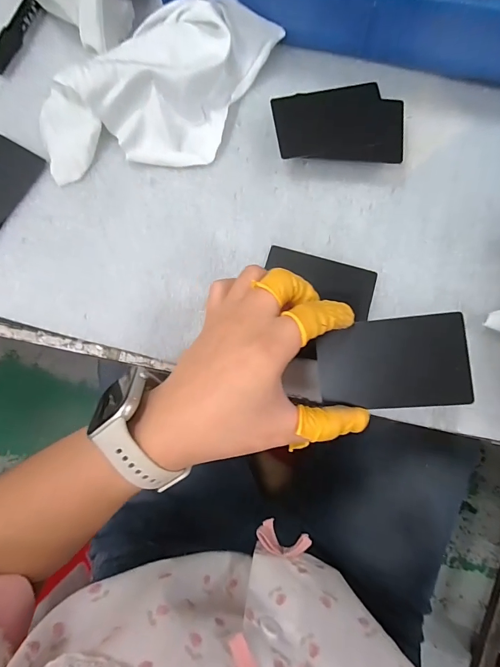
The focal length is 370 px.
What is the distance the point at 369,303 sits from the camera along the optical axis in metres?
0.282

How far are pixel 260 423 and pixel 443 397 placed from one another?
11.2 centimetres

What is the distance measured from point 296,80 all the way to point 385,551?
435 mm

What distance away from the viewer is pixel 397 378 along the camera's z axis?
22.7cm

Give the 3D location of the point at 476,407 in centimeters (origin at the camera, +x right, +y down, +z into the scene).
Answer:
(16.5, 5.4, 26.8)

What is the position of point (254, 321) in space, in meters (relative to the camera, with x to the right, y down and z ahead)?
(0.002, -0.007, 0.197)

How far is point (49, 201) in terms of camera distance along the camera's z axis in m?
0.298

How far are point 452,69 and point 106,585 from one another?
1.495ft

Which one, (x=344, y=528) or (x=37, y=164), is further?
(x=344, y=528)

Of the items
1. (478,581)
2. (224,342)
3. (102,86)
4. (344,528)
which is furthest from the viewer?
(478,581)

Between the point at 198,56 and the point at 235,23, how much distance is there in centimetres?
4.3

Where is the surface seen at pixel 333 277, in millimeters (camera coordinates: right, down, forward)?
(65, -44, 287)

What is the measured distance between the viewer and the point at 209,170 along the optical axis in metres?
0.301

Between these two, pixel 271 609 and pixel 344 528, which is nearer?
pixel 271 609

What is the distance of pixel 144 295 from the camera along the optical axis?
28.8 centimetres

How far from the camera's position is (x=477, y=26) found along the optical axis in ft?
0.835

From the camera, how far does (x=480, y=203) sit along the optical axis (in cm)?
28.8

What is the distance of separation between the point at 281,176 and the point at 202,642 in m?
0.314

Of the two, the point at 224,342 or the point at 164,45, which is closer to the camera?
the point at 224,342

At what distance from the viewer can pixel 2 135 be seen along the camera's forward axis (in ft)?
1.005

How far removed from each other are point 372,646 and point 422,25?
0.416m

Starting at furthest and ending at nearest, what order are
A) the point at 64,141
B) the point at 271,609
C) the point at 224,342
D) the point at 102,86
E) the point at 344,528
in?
1. the point at 344,528
2. the point at 64,141
3. the point at 102,86
4. the point at 271,609
5. the point at 224,342

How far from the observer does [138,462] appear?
203mm
